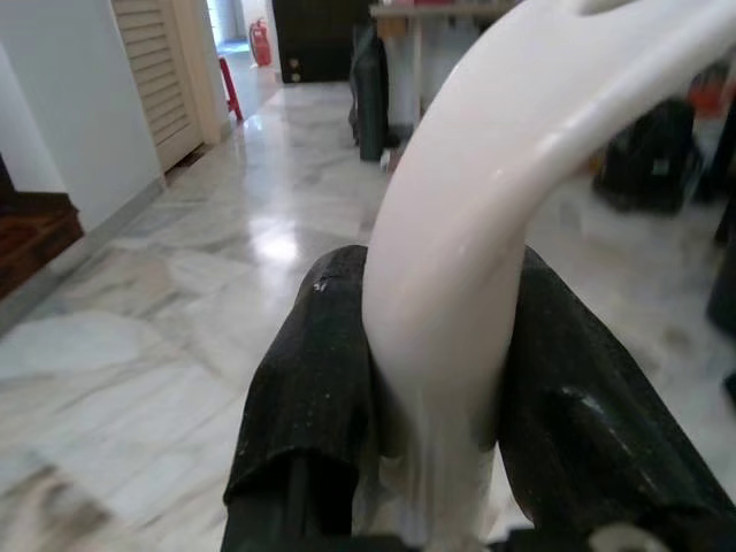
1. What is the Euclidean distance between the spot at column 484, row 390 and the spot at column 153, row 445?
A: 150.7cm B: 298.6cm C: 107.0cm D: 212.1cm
C
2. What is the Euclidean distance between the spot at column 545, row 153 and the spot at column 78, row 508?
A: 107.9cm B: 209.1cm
A
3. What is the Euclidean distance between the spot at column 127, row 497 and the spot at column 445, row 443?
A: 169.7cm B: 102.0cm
B
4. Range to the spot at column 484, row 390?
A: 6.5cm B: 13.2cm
A
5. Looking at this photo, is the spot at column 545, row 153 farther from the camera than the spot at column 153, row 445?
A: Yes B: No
B
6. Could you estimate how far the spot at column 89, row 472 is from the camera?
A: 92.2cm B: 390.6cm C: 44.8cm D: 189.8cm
A
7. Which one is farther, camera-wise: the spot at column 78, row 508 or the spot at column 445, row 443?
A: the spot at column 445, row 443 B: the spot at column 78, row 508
B
